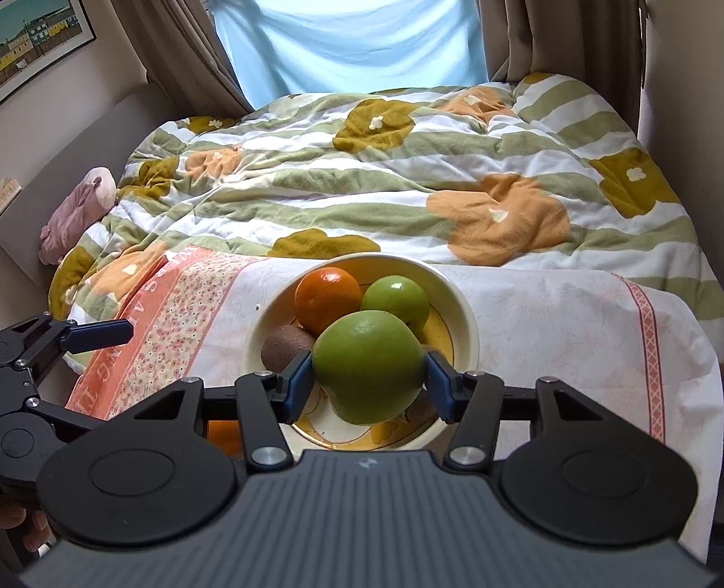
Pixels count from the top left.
Operator: Quick check: is the large green fruit at (368,360) more than 2 cm wide?
Robot: Yes.
Operator: In terms of the image's left and right, which way does the pink plush toy go to reach the large green apple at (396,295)?
Robot: right
Operator: Which way in the image, up or down, should the robot move the pink plush toy to put it at the large green fruit at (368,360)?
Robot: down
Operator: How does the bowl at (451,329) compare with the pink plush toy in distance from the camera? Answer closer or farther.
Robot: closer
Operator: Compared with the bowl at (451,329), is the pink plush toy further right or left in the photo?
Robot: left
Operator: In image coordinates, must the pink plush toy move up or down to reach the bowl at (451,329)?
Robot: down
Operator: With the large green apple as the reference, is the pink plush toy down or up on screen?
Robot: up
